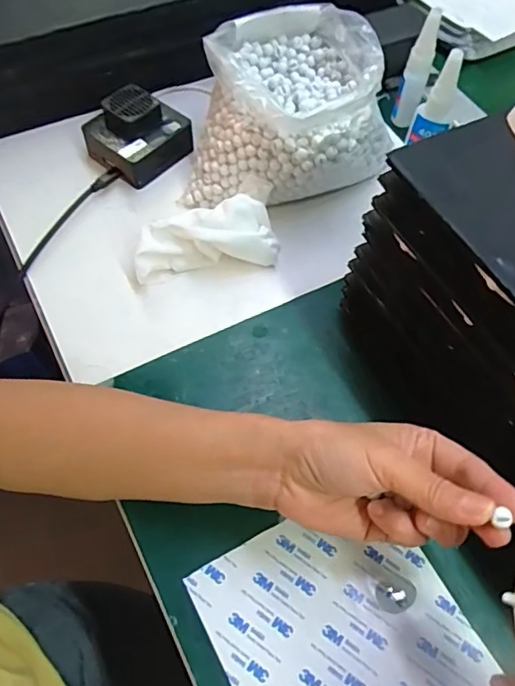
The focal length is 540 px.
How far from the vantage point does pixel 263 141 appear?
1.419 feet

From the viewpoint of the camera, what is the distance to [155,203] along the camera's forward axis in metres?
0.502

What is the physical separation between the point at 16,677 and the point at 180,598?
0.536ft

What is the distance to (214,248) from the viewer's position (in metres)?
0.452

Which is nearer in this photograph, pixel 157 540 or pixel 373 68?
pixel 157 540

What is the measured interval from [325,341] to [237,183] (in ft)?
0.507

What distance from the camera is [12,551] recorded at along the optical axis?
90.3 cm

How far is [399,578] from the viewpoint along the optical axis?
34.3 cm

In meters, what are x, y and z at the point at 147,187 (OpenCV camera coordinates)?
(-0.102, -0.145, 0.512)

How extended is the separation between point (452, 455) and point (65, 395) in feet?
0.776

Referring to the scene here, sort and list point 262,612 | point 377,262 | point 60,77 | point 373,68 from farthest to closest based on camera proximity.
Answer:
point 60,77 > point 373,68 > point 377,262 > point 262,612

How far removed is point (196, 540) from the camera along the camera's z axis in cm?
35.1

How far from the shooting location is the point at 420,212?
1.045 feet

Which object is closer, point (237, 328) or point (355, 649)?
point (355, 649)

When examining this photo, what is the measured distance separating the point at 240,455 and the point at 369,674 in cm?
15.1

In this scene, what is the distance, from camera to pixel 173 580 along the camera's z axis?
0.337 meters

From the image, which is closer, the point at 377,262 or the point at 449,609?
the point at 449,609

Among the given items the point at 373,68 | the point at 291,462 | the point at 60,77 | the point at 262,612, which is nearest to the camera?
the point at 291,462

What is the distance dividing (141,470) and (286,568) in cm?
11.2

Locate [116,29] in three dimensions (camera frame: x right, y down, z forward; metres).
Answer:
(-0.129, -0.287, 0.507)

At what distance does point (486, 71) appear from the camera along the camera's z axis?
635mm

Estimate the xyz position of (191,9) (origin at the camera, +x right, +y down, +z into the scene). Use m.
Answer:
(-0.064, -0.320, 0.532)

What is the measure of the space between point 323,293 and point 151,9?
0.311m
